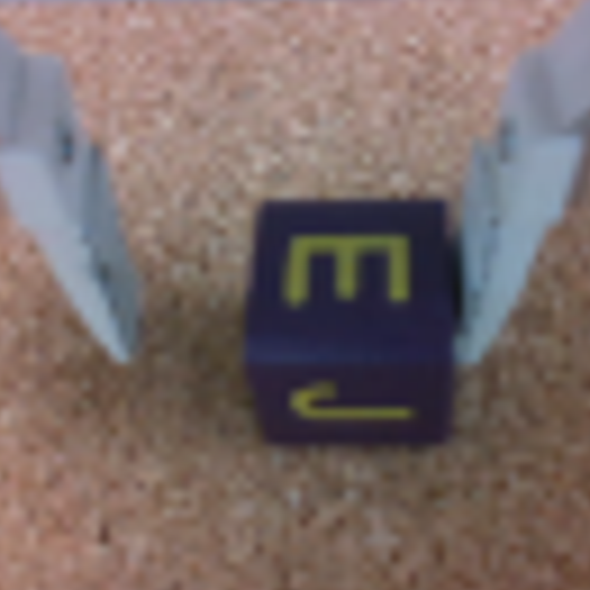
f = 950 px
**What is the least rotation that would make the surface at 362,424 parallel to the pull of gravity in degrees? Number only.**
1

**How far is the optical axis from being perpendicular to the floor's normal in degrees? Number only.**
56

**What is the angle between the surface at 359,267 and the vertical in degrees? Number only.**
86

